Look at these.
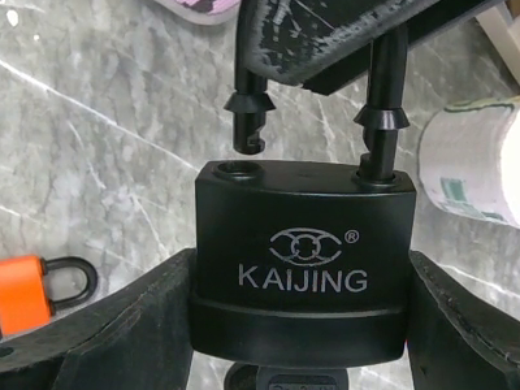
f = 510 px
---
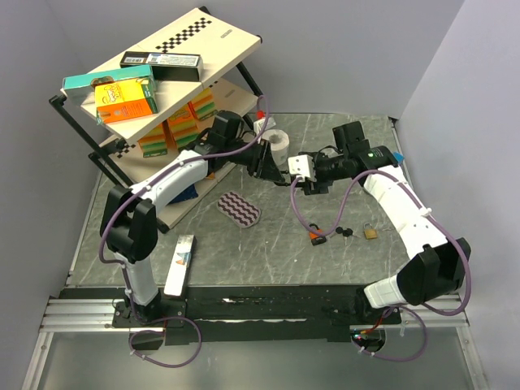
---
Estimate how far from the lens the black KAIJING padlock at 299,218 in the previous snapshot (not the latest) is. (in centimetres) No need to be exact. 12 centimetres
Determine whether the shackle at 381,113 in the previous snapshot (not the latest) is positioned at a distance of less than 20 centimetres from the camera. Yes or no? Yes
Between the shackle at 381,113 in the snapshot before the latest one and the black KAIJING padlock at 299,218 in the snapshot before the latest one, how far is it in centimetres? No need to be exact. 3 centimetres
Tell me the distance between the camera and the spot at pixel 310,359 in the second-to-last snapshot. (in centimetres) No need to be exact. 13 centimetres
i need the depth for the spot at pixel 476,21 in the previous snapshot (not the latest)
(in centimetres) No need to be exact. 42 centimetres
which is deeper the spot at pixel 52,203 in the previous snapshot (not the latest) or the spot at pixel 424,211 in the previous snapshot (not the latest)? The spot at pixel 424,211 in the previous snapshot (not the latest)
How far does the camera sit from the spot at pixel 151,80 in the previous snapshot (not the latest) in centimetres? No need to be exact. 34 centimetres
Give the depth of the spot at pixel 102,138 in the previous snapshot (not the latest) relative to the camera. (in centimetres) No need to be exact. 33 centimetres
